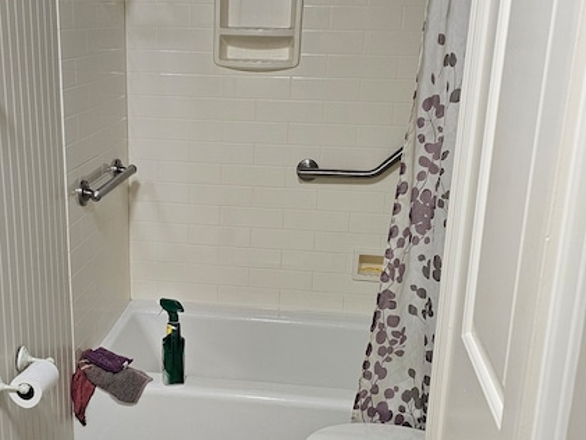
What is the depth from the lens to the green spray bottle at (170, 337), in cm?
277.9
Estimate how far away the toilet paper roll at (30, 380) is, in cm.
206.8
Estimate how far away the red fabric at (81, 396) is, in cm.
270.5
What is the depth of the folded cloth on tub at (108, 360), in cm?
278.1
